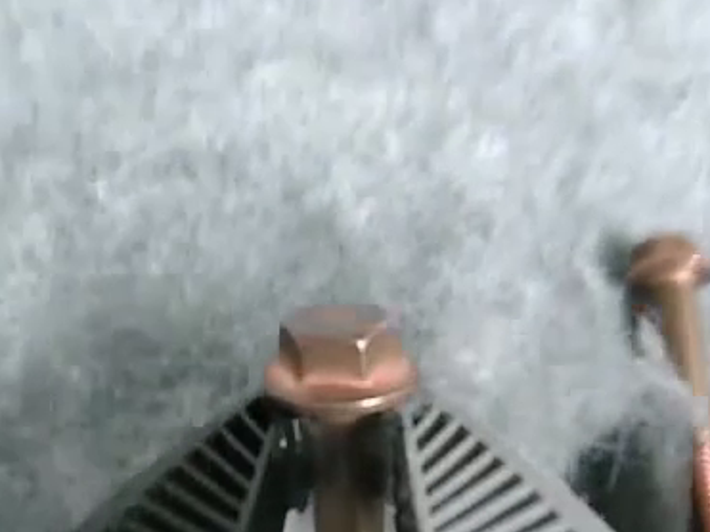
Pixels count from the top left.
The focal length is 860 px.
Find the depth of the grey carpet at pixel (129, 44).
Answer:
About 21.8 centimetres from the camera.
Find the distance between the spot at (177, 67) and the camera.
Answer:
The camera is 21.7 centimetres from the spot at (177, 67).
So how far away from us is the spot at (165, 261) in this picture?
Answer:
Looks like 18.9 centimetres.
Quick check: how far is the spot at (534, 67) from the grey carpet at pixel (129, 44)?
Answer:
Roughly 10.8 centimetres.
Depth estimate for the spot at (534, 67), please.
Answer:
Estimated at 23.8 centimetres.
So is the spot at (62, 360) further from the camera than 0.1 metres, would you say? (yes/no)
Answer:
Yes
